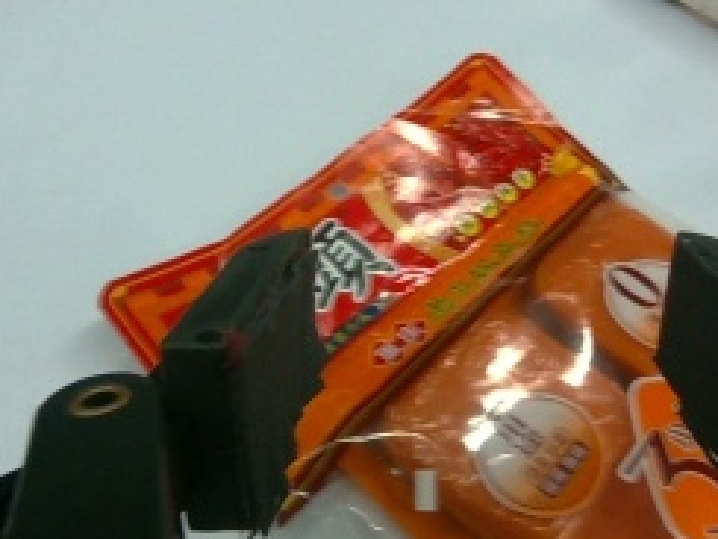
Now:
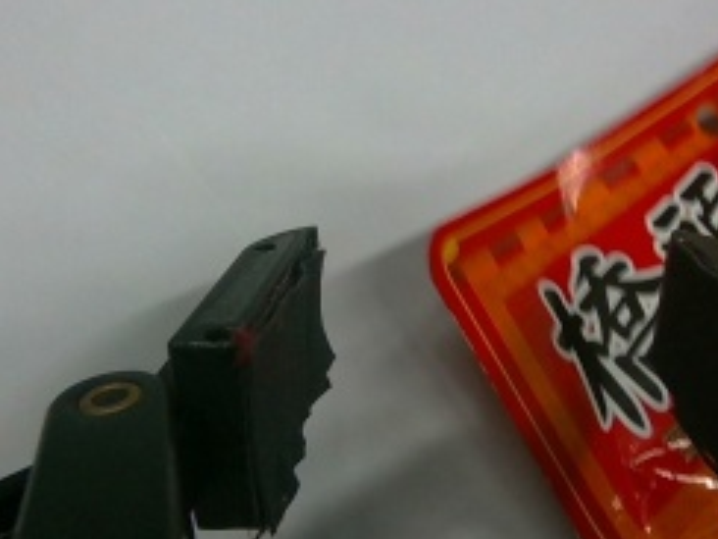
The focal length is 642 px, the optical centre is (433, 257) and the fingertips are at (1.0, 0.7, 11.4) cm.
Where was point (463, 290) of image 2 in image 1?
[123, 312]
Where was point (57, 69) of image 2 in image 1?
out of view
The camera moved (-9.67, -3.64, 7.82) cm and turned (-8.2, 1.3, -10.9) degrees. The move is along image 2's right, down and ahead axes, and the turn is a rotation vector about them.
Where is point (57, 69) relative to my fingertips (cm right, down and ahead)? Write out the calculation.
Same point in image 1: out of view, so can't triangulate
Depth by eye: about 14.0 cm
Right of the camera = (x - centre x) * depth / focal length = (57 - 433) * 14.0 / 642 = -8.2 cm
Down from the camera = (y - centre y) * depth / focal length = (69 - 257) * 14.0 / 642 = -4.1 cm
Offset = (right, down, depth) - fingertips = (-8.2, -4.1, 14.0) - (1.0, 0.7, 11.4) = (-9.2, -4.8, 2.6) cm
Would closing now pinch that exact spot? no
